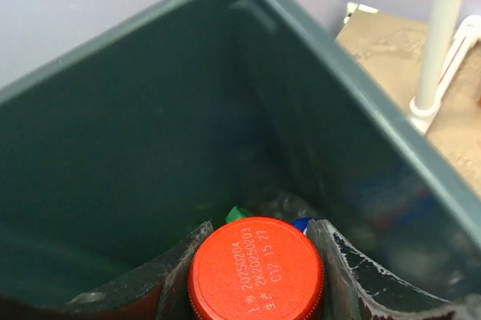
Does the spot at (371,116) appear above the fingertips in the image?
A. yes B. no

A

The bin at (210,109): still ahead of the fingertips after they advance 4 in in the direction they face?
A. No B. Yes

B

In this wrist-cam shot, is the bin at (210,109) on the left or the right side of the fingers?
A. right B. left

B

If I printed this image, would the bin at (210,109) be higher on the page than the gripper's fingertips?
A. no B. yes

B

